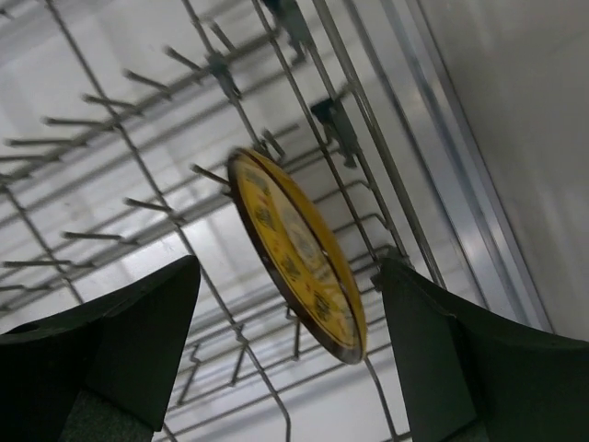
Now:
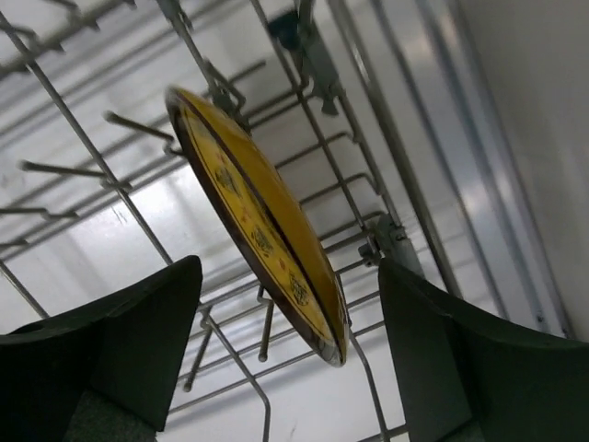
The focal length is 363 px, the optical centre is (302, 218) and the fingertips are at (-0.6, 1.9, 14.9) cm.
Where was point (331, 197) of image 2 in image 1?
[348, 233]
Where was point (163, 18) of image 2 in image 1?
[222, 94]
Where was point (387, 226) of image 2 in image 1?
[395, 256]
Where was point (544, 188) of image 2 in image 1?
[529, 228]
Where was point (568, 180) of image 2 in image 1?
[548, 222]
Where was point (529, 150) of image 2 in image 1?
[514, 195]
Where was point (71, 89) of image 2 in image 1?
[142, 143]
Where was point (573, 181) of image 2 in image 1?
[553, 223]
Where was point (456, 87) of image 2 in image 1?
[449, 140]
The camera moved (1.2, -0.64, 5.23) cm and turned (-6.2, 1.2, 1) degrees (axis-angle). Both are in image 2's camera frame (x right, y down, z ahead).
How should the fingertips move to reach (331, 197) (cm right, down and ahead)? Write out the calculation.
In image 1: (348, 233)
Lens distortion: small
With the camera's turn undone = (348, 233) rotated by (6.2, -1.2, -1) degrees = (340, 193)
Shift in x = 340 − 331 = 9 px, too small to triangulate
Depth by eye ≈ 26.4 cm
Right of the camera = (x − centre x) × depth / focal length = (331 − 302) × 26.4 / 363 = 2.1 cm
Down from the camera = (y − centre y) × depth / focal length = (197 − 218) × 26.4 / 363 = -1.5 cm
From the fingertips = (right, down, depth) − fingertips = (2.1, -1.5, 26.4) − (-0.6, 1.9, 14.9) = (2.7, -3.4, 11.5) cm
Would closing now pinch that exact spot? no
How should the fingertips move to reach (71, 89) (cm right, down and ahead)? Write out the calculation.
In image 1: (142, 143)
Lens distortion: small
With the camera's turn undone = (142, 143) rotated by (6.2, -1.2, -1) degrees = (126, 103)
Shift in x = 126 − 71 = 55 px
Pixels from centre = 126 − 302 = -176 px
Depth = (focal length × move right − pixels from centre × move ahead) / shift = (363 × 1.2 − (-176) × 5.23) / 55 = (435.6 − (-920.48)) / 55 = 1356.08 / 55 = 24.7 cm
Right of the camera ≈ -16.0 cm
Down from the camera ≈ -8.9 cm
From the fingertips = (right, down, depth) − fingertips = (-16.0, -8.9, 24.7) − (-0.6, 1.9, 14.9) = (-15.4, -10.8, 9.8) cm
Would closing now pinch that exact spot? no
